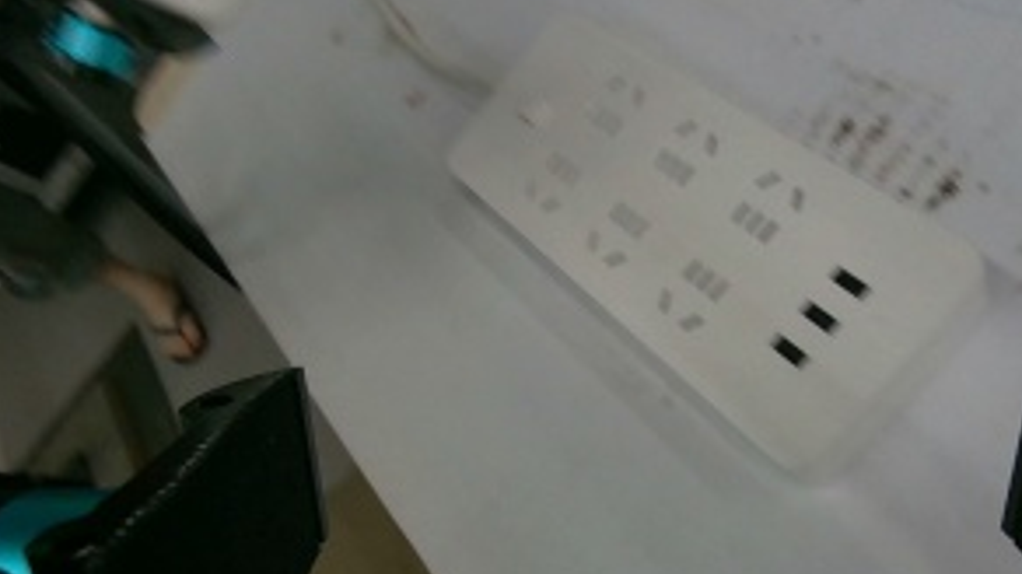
I need the width of the power strip at (722, 278). Answer in metres. Roughly is fine. Tell me briefly. Looks like 0.09m.
What depth does the camera see the power strip at (722, 278) at? Answer in metres. Roughly is fine. Tell me briefly. 0.26m, roughly.
